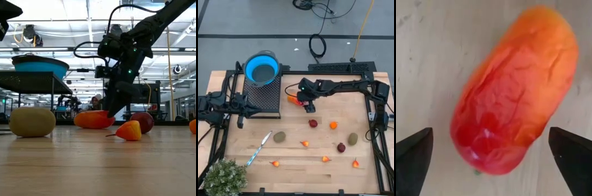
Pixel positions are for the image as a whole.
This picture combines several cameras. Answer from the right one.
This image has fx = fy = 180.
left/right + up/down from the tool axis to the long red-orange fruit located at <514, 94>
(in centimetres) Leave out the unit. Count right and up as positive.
1.2, 2.6
